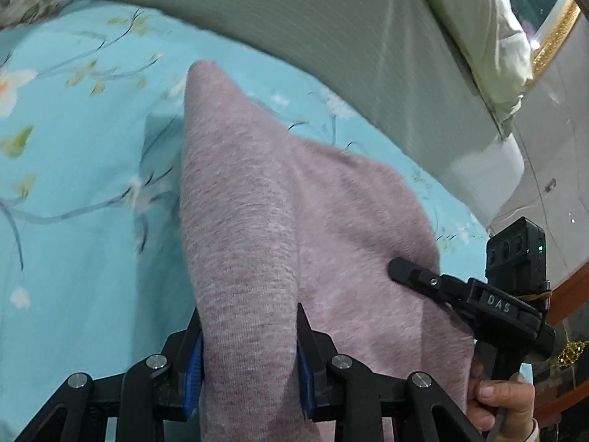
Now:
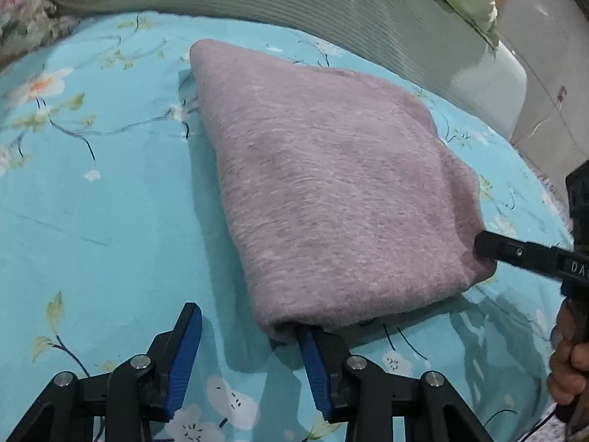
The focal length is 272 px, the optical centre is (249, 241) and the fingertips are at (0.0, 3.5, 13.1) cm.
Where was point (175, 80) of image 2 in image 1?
[142, 135]
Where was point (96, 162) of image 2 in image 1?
[24, 274]
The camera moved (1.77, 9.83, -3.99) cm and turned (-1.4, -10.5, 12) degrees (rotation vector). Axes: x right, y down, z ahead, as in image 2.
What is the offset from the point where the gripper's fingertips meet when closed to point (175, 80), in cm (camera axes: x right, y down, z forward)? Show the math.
Match in image 1: (142, 135)
Lens distortion: too large to triangulate
Depth: about 25.9 cm
Right of the camera: about -8.4 cm
Down from the camera: about -18.1 cm
Offset = (right, down, depth) - fingertips = (-8.4, -18.1, 25.9) - (0.0, 3.5, 13.1) = (-8.4, -21.6, 12.8) cm
Is that point where the fingertips would close? no
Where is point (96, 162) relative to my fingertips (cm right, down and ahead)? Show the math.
Match in image 1: (24, 274)
Lens distortion: too large to triangulate
Depth: about 17.3 cm
Right of the camera: about -11.4 cm
Down from the camera: about -5.9 cm
Offset = (right, down, depth) - fingertips = (-11.4, -5.9, 17.3) - (0.0, 3.5, 13.1) = (-11.4, -9.4, 4.2) cm
Is that point where the fingertips would close? no
